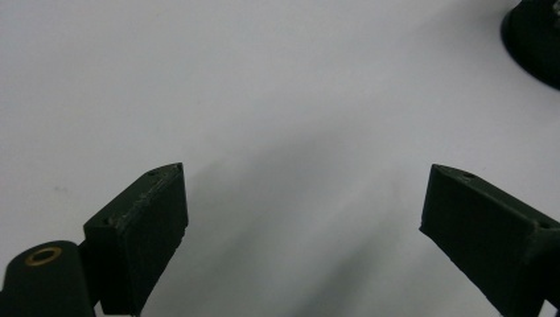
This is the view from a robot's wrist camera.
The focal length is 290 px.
Of the two, the spot at pixel 147,283 and the spot at pixel 159,45, the farther is the spot at pixel 159,45.
When the spot at pixel 382,248 and the spot at pixel 555,155 are compared by distance to the camera, the closer is the spot at pixel 382,248.
The vector from the spot at pixel 279,274 to the spot at pixel 218,171 has a length of 55 mm.
From the lens, the spot at pixel 132,101 is about 154 mm away.
The segment joining the spot at pixel 555,155 and the spot at pixel 382,248 has a length of 109 mm.
Along the camera's viewing axis, the spot at pixel 279,274 is 120 mm out.
